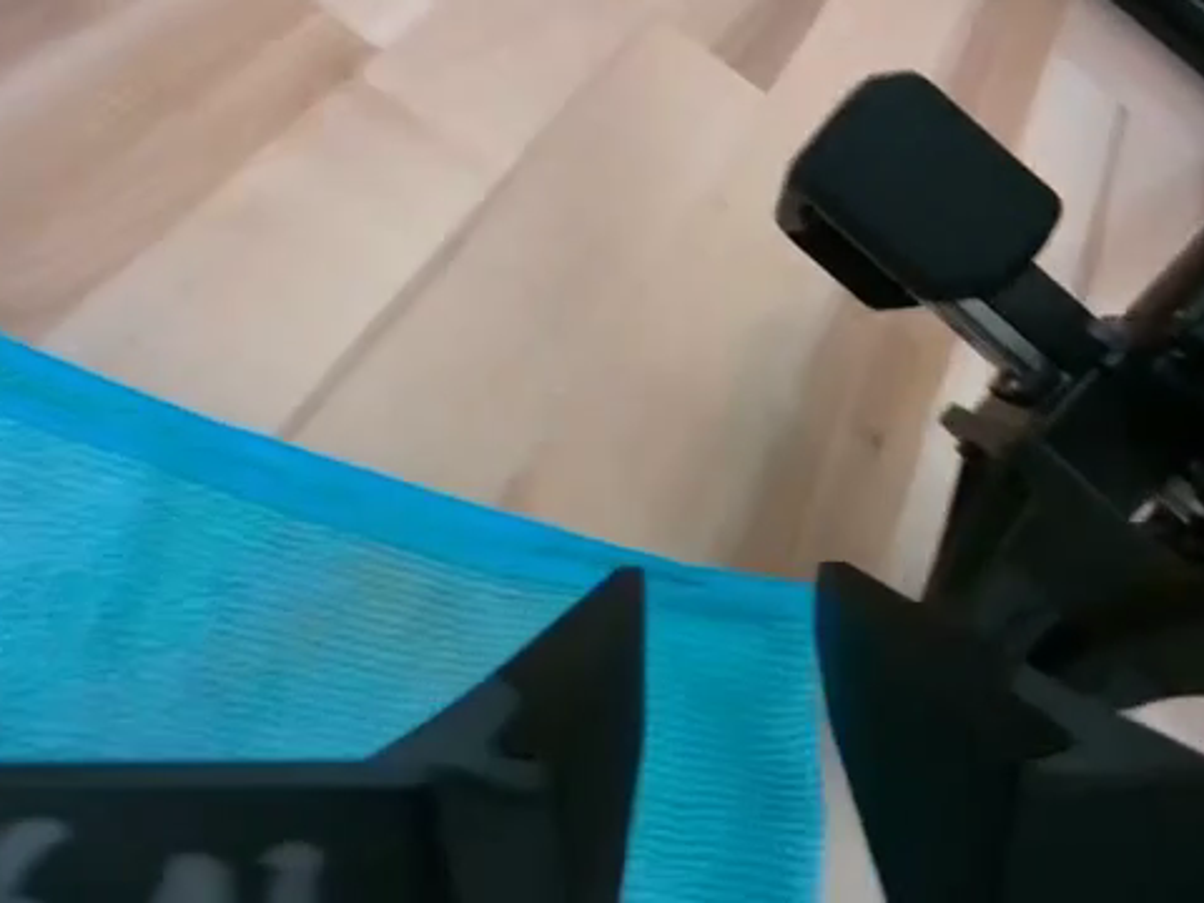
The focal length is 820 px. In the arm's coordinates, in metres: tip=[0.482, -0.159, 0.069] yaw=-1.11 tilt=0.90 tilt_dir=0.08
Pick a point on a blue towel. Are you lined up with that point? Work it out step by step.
Blue towel: at (146, 588)
Where the gripper would land if lowered vertically: (563, 689)
Error right in the picture ≈ -0.077 m
Error up in the picture ≈ 0.011 m
Picture right, in the arm's axes = (cos(yaw), sin(yaw)) = (cos(-1.11), sin(-1.11)) = (0.445, -0.896)
Picture up, in the arm's axes = (-sin(yaw), cos(yaw)) = (0.896, 0.445)
Move = error right × picture right + error up × picture up = -0.077 × (0.445, -0.896) + 0.011 × (0.896, 0.445) = (-0.024, 0.074) m
Goal = tip + move = (0.482, -0.159) + (-0.024, 0.074) = (0.458, -0.085) m
Distance to move = √((-0.024)² + 0.074²) = 0.078 m
Lined up (within 0.02 m)? 0.078 ≥ 0.02, so no
